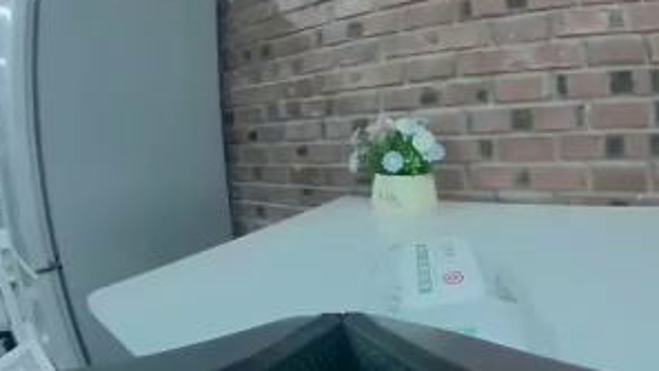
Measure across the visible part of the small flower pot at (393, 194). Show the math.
Real size ≈ 11.9 cm
Edge pixels: (371, 194), (436, 194)
Size in pixels = 436 − 371 = 65 px
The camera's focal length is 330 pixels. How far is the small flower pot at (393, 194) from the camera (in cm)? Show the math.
Distance from the camera = focal length × real size ÷ size in pixels = 330 × 11.9 ÷ 65 = 60.4 cm
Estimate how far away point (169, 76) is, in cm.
76.5
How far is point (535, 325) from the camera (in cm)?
25.0
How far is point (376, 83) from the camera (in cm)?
74.7
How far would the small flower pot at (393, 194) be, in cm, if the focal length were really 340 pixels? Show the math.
Distance from the camera = focal length × real size ÷ size in pixels = 340 × 11.9 ÷ 65 = 62.2 cm
